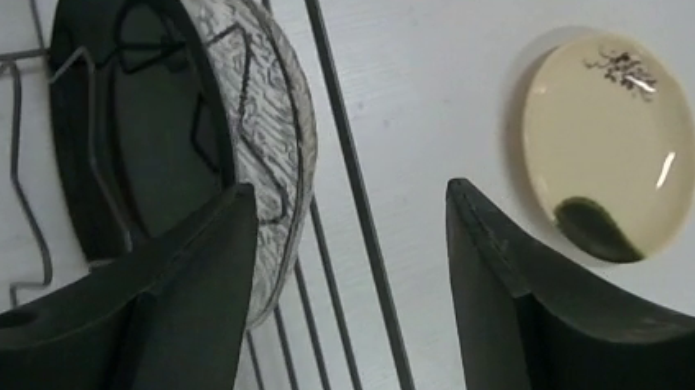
Of the rack @ column 12, row 66 and the black plate @ column 161, row 156, the object with the smaller distance to the gripper's fingertips is the black plate.
In the frame, the rack @ column 12, row 66 relative to the beige plate @ column 608, row 123 is on the left.
the depth move for the black plate @ column 161, row 156 to reach the beige plate @ column 608, row 123, relative to the camera, is farther
